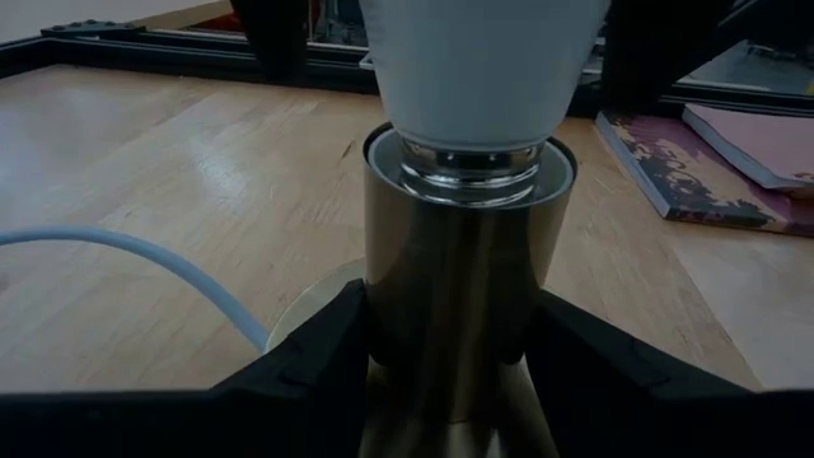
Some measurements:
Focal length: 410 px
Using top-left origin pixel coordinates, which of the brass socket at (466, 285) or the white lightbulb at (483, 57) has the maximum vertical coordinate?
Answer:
The brass socket.
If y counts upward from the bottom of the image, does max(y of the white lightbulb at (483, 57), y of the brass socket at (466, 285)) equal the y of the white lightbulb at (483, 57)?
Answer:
Yes.
